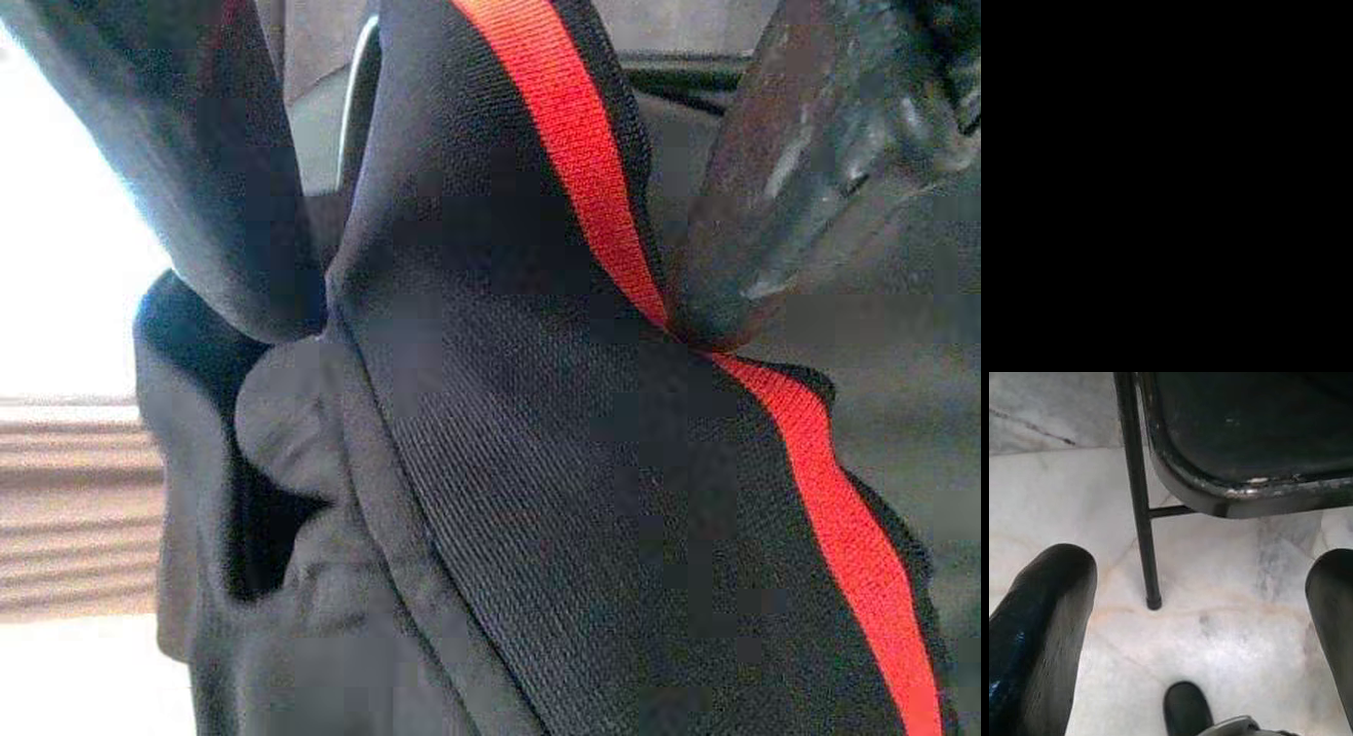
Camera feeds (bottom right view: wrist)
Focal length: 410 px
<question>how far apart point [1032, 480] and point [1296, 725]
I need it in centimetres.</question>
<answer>~58.3 centimetres</answer>
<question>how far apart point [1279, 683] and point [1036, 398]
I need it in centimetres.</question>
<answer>~64.8 centimetres</answer>
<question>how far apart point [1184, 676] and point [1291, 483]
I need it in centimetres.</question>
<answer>~44.4 centimetres</answer>
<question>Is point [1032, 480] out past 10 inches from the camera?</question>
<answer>yes</answer>
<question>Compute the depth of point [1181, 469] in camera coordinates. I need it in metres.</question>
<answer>I'd estimate 0.262 metres.</answer>
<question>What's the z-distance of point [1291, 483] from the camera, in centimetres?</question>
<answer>I'd estimate 25.7 centimetres.</answer>
